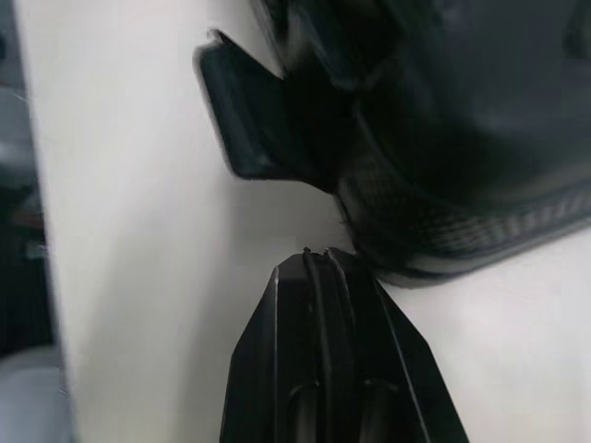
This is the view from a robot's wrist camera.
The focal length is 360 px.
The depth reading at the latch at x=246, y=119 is 6.6 cm.
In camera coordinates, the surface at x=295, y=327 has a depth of 6.3 cm.
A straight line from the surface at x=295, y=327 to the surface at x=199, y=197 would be 6.1 cm long.
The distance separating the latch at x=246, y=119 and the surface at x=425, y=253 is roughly 4.3 cm.
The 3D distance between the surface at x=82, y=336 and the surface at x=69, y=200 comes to 4.3 cm.
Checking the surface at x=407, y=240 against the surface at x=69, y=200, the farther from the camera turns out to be the surface at x=69, y=200.
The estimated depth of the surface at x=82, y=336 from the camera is 10.0 cm.
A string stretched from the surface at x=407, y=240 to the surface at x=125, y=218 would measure 8.6 cm.
